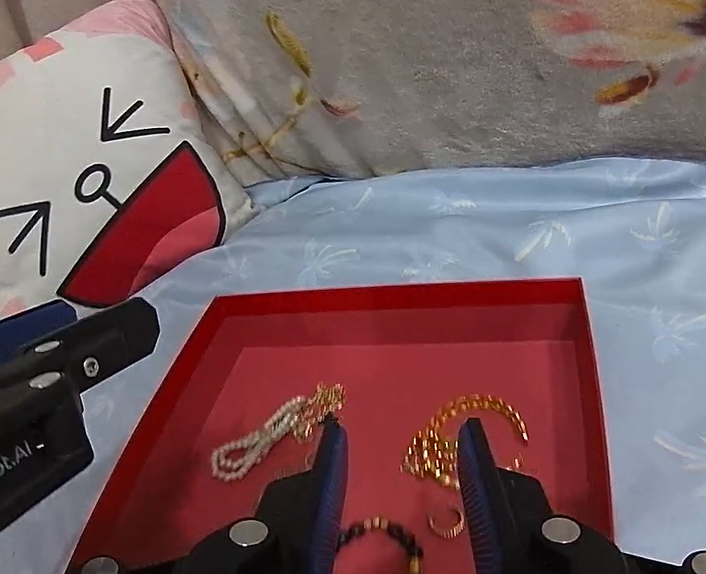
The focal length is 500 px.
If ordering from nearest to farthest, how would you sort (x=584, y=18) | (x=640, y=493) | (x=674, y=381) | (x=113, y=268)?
(x=640, y=493) → (x=674, y=381) → (x=584, y=18) → (x=113, y=268)

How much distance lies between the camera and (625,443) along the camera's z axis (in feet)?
0.735

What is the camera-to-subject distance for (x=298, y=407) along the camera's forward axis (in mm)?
295

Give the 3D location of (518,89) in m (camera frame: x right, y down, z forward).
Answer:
(0.131, -0.163, 0.370)

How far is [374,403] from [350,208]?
218 millimetres

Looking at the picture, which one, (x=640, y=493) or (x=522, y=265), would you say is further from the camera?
(x=522, y=265)

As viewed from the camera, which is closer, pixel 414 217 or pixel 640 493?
pixel 640 493

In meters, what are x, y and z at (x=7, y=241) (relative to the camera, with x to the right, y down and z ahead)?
(-0.323, -0.046, 0.383)

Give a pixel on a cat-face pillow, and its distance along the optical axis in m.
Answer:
(77, 184), 0.406 m

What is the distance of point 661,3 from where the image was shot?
0.842 ft

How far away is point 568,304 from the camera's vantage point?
0.274 m

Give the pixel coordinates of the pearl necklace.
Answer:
[258,442]

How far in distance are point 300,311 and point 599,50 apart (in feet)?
0.954

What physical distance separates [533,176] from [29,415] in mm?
387

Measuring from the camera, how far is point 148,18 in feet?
1.576

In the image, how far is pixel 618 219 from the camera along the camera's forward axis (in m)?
0.326

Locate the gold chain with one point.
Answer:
(447, 434)

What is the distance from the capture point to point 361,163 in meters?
0.496

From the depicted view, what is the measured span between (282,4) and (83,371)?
38.5 cm

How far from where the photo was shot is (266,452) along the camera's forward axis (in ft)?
0.923
